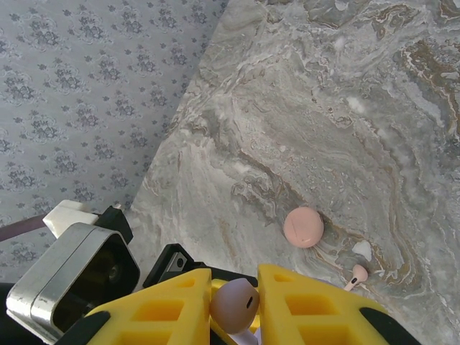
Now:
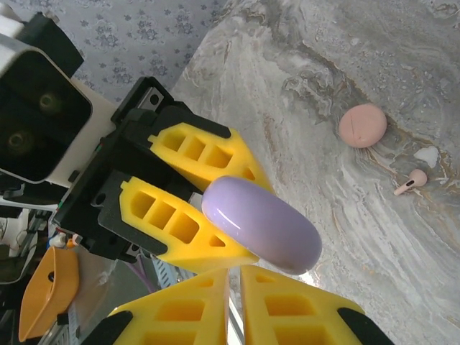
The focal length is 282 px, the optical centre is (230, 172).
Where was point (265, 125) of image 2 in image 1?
[222, 230]
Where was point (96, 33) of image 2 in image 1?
[55, 163]
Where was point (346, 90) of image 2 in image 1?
[284, 193]
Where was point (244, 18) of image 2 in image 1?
[189, 130]
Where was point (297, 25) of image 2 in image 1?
[234, 135]
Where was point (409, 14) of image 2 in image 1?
[318, 125]
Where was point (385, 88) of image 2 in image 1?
[315, 188]
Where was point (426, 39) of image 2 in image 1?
[336, 145]
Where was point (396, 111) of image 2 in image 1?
[328, 209]
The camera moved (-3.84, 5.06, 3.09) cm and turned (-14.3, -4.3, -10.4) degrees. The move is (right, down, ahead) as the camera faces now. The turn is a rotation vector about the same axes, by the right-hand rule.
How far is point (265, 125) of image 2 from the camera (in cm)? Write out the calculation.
Match in image 1: (222, 230)
Lens distortion: small
Without the rotation = (222, 230) rotated by (14.3, 4.3, 10.4) degrees = (239, 159)
Disparity in y = 159 − 125 = 34 px
Pixels from centre = 159 − 172 = -13 px
Depth = (focal length × move down − pixels from centre × move ahead) ÷ disparity = (282 × 5.06 − (-13) × 3.09) ÷ 34 = (1426.92 − (-40.17)) ÷ 34 = 1467.09 ÷ 34 = 43.1 cm
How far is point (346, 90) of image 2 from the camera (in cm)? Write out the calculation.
Match in image 1: (284, 193)
Lens distortion: small
Without the rotation = (284, 193) rotated by (14.3, 4.3, 10.4) degrees = (308, 134)
Disparity in y = 134 − 90 = 44 px
Pixels from centre = 134 − 172 = -38 px
Depth = (focal length × move down − pixels from centre × move ahead) ÷ disparity = (282 × 5.06 − (-38) × 3.09) ÷ 44 = (1426.92 − (-117.42)) ÷ 44 = 1544.34 ÷ 44 = 35.1 cm
